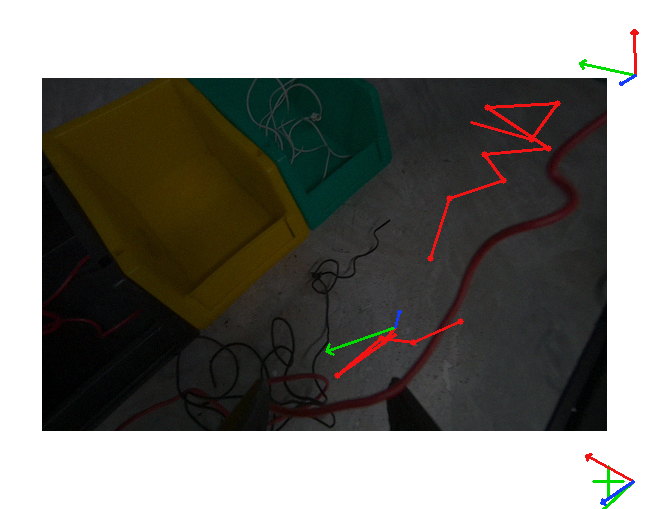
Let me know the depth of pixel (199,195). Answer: About 25 cm.
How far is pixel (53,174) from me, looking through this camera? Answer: About 17 cm.
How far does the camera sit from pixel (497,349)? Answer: About 21 cm.
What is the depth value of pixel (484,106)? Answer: About 32 cm.
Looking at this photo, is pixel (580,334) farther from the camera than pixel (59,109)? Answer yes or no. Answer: No.
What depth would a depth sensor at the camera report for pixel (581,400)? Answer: About 20 cm.
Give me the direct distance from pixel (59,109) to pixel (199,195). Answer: About 23 cm.
